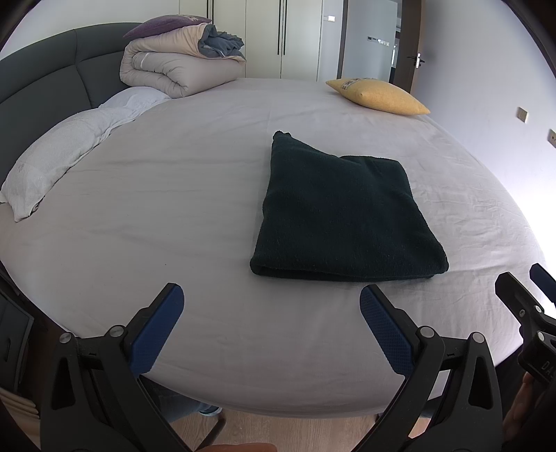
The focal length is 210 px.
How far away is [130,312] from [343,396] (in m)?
0.226

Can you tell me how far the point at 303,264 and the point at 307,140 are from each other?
0.379 metres

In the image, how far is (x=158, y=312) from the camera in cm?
7.9

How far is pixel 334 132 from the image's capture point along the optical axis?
21.37 inches

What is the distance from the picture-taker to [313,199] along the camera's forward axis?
0.272m

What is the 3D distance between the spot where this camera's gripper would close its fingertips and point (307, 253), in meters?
0.089

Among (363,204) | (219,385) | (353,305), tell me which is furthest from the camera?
(363,204)

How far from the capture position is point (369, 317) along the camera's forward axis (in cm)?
9.8

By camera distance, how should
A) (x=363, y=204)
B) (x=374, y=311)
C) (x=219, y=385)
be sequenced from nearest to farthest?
(x=374, y=311)
(x=219, y=385)
(x=363, y=204)

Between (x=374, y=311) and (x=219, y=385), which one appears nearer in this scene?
(x=374, y=311)

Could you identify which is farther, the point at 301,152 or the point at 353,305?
the point at 301,152

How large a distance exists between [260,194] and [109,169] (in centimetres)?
38.7

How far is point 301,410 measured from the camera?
13.1cm

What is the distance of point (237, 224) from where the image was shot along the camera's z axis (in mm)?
283

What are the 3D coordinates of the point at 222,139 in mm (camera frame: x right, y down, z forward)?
(-122, -211, 480)

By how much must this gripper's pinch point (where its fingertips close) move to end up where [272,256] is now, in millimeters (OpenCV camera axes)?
(-1, -5, 85)

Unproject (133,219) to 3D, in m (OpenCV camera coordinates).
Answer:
(-0.216, -0.012, 0.283)

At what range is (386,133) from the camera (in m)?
0.599

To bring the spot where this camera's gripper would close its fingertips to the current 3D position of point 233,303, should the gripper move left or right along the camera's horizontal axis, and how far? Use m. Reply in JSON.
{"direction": "left", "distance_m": 0.040}

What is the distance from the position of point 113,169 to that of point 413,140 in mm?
901

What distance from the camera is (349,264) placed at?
0.694 feet

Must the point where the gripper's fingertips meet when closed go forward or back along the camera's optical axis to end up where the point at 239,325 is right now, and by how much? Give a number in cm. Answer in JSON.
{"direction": "forward", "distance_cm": 5.7}

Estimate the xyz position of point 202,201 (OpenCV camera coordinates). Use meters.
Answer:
(-0.108, -0.038, 0.313)

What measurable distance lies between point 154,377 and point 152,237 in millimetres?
180

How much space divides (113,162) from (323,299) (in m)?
0.557

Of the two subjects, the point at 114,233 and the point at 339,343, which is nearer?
the point at 339,343

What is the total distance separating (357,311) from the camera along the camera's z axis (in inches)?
7.83
